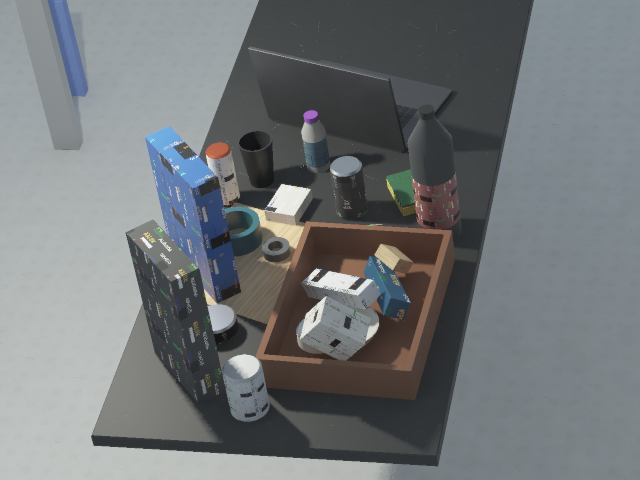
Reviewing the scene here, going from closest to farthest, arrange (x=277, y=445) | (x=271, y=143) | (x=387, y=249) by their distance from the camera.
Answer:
(x=277, y=445) < (x=387, y=249) < (x=271, y=143)

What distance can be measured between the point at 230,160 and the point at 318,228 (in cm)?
27.1

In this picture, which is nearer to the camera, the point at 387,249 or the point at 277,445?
the point at 277,445

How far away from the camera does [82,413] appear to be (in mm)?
5135

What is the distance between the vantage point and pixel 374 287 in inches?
150.91

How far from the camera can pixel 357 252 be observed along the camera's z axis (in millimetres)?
4039

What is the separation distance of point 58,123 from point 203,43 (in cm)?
64.2

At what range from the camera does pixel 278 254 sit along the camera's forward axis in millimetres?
4054

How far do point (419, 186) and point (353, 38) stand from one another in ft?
2.56

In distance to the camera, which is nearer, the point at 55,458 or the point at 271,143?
the point at 271,143

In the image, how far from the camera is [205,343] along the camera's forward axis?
3.71 metres

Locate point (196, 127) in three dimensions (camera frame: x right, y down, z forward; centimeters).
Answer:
(-37.2, -33.8, 601.8)

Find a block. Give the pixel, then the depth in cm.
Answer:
(393, 258), 391.3 cm

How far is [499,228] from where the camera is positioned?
5487mm

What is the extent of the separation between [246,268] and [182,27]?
251.0 cm

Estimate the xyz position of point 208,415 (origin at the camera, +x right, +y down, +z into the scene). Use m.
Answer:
(-0.209, 0.329, 3.754)

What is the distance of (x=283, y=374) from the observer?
3755 millimetres

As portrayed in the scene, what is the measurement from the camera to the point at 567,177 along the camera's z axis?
5619 mm

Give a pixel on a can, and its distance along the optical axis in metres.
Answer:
[224,171], 4.164 metres
